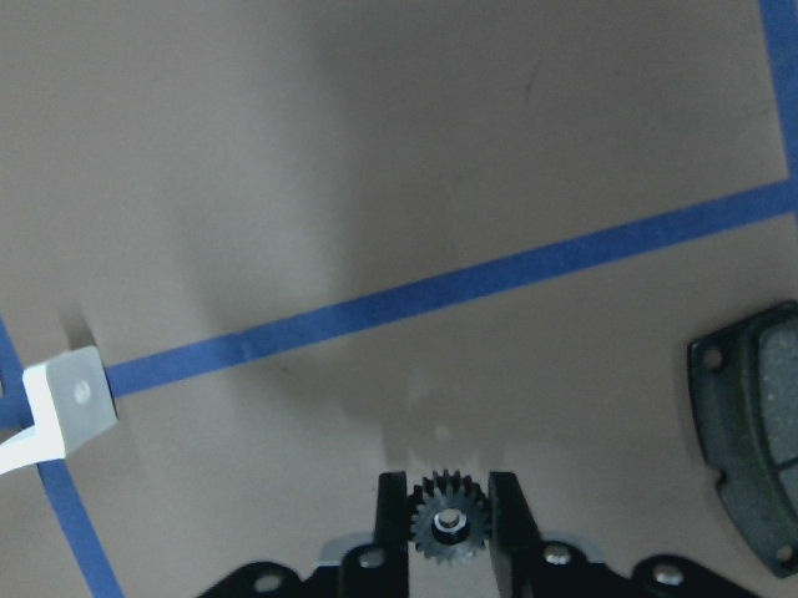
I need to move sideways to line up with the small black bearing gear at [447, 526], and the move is 0.1 cm left.
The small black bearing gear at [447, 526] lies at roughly 14.8 cm from the camera.
